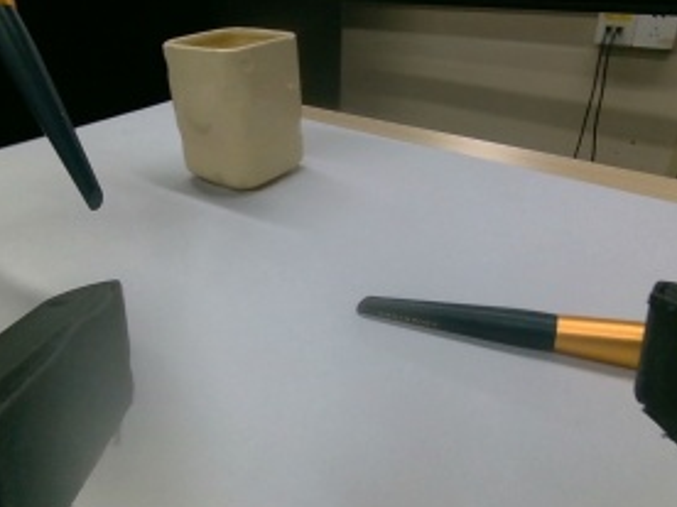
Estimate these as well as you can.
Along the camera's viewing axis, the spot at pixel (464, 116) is 158.3 cm out.
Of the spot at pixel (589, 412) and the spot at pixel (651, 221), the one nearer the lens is the spot at pixel (589, 412).
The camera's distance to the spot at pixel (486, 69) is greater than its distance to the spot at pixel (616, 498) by 129.8 cm.
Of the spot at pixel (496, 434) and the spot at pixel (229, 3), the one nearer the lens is the spot at pixel (496, 434).
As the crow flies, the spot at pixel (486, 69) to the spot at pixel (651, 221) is 124.4 cm.
